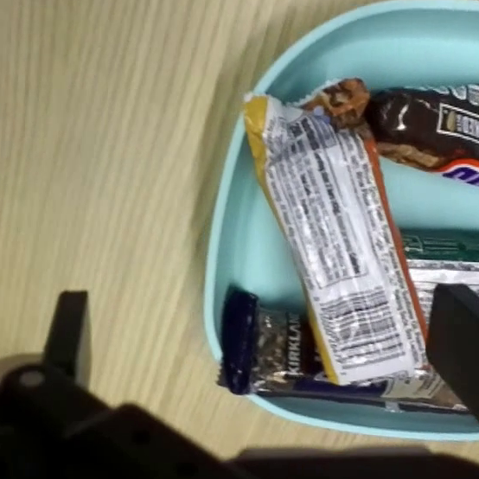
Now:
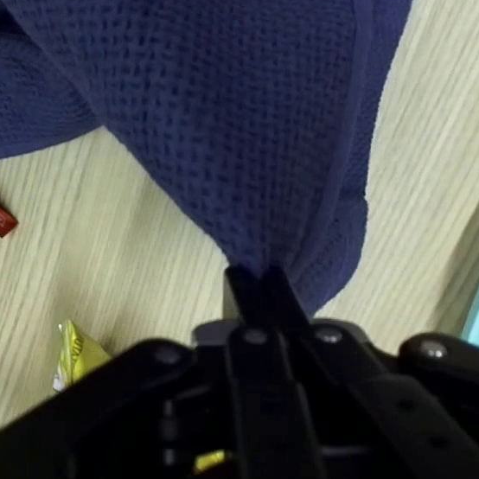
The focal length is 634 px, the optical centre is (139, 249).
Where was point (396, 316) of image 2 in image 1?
[145, 238]
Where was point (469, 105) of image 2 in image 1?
out of view
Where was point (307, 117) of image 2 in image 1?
out of view
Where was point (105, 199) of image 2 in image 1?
out of view
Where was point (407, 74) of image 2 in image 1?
out of view
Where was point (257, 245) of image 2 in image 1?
moved
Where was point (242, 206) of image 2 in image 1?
out of view
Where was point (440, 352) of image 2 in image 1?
on the gripper
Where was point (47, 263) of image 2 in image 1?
out of view
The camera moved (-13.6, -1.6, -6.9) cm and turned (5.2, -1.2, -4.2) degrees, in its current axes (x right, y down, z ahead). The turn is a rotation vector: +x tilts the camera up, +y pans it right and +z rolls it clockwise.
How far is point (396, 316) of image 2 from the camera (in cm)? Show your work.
Match in image 1: (145, 238)
Lens distortion: small
Without the rotation = (145, 238) rotated by (-5.2, 1.2, 4.2) degrees = (157, 297)
Disparity in x = 157 - 396 = -239 px
Pixels from centre = 157 - 139 = 18 px
Depth = (focal length * move right - pixels from centre * move ahead) / disparity = (634 * (-13.6) - 18 * (-6.9)) / (-239) = (-8622.4 - (-124.2)) / (-239) = -8498.2 / (-239) = 35.6 cm
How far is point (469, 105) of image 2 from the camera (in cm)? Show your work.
Match in image 1: out of view, so can't triangulate
Depth by eye ≈ 31.5 cm
